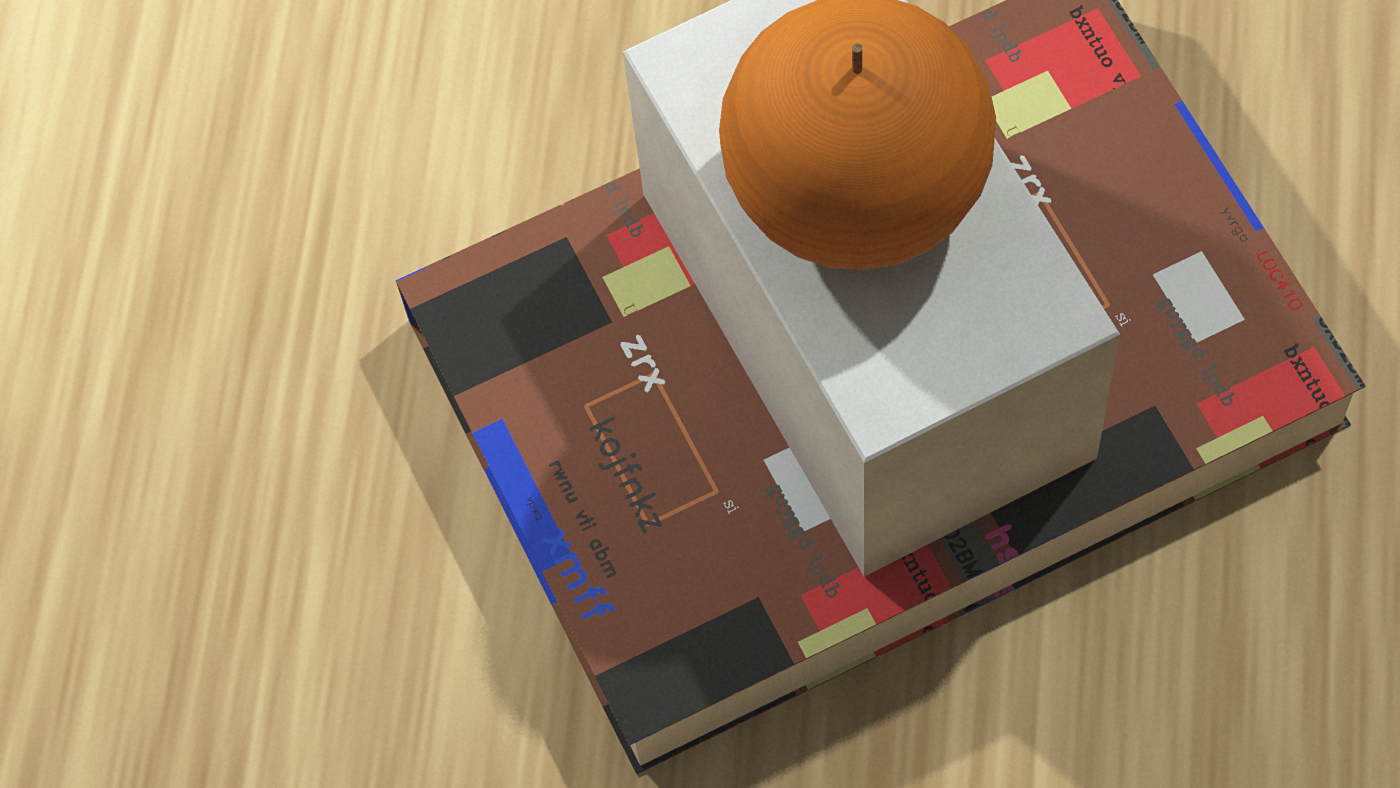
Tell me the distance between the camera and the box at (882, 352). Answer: It's about 0.767 m away.
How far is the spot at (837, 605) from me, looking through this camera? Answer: 0.830 m.
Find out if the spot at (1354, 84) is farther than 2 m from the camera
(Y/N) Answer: N
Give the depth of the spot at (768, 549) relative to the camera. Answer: Its depth is about 0.837 m.
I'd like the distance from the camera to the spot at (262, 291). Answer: About 0.909 m.
